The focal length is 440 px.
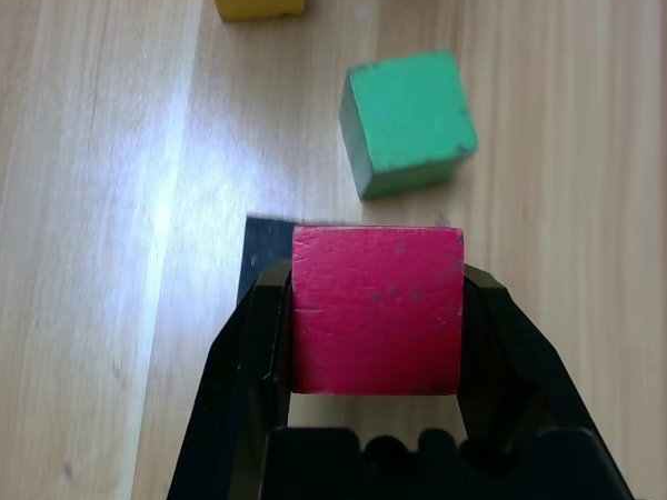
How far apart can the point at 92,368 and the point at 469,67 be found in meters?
0.214

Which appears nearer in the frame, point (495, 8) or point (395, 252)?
point (395, 252)

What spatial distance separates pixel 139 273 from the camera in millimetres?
184

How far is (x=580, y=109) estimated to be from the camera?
0.689ft

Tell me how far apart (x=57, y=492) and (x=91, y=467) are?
0.050 ft

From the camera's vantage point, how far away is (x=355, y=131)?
17.2 cm

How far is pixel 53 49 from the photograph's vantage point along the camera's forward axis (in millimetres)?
195

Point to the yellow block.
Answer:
[260,1]

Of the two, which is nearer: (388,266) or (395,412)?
(388,266)

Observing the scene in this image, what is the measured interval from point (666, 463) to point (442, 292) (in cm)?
16.8

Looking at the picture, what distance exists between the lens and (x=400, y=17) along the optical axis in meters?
0.209

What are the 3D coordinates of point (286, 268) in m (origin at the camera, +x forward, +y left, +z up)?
(0.116, 0.012, -0.005)

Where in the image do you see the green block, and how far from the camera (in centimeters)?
(408, 120), 16.0 centimeters

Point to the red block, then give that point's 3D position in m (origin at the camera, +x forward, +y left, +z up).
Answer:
(376,309), at (0.102, -0.010, -0.014)

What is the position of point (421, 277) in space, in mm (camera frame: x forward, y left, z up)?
(102, -20, -6)

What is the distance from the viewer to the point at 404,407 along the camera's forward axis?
18.5 centimetres

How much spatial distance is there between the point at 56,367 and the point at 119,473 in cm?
5.0

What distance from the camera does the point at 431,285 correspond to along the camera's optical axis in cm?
10.2

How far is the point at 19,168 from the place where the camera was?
0.186m
